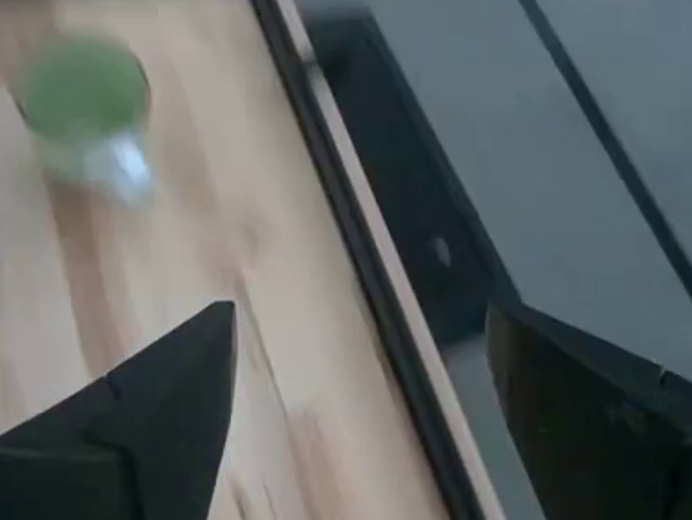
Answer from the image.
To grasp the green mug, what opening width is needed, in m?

0.075 m

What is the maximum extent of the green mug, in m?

0.108 m

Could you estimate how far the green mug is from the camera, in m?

0.402 m

